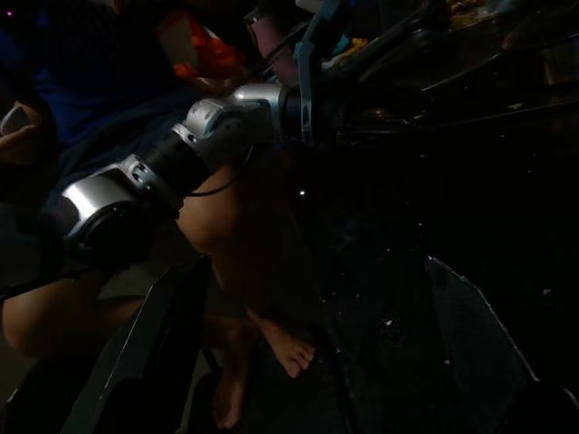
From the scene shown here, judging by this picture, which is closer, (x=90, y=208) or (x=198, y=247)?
(x=90, y=208)

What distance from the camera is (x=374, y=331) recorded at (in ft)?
0.59

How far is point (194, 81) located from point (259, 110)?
72.2cm

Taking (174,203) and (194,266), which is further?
(174,203)

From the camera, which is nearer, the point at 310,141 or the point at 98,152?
the point at 310,141

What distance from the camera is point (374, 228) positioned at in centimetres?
25.1

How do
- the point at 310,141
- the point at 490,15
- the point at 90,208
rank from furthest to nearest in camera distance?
the point at 490,15, the point at 310,141, the point at 90,208

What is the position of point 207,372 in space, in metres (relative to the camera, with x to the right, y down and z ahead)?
(-0.206, 0.405, 0.891)

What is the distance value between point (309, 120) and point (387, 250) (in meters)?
0.16

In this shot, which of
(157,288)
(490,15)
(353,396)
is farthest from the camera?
(490,15)

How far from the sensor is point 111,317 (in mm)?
629

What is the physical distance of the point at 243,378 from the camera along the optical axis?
31.58 inches

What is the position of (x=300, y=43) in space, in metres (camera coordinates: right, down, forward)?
(0.008, -0.138, 0.307)

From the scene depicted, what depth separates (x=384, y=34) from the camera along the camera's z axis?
59.1cm

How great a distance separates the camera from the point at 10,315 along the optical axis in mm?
544

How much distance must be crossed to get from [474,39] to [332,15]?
261mm

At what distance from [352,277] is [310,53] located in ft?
0.62

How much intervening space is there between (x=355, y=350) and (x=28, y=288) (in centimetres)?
24.7

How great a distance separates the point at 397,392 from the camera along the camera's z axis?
146 mm

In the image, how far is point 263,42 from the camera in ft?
3.19

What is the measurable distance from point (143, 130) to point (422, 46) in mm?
545

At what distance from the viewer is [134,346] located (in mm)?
69

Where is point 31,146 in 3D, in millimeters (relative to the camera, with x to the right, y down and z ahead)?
(-551, -131, 767)
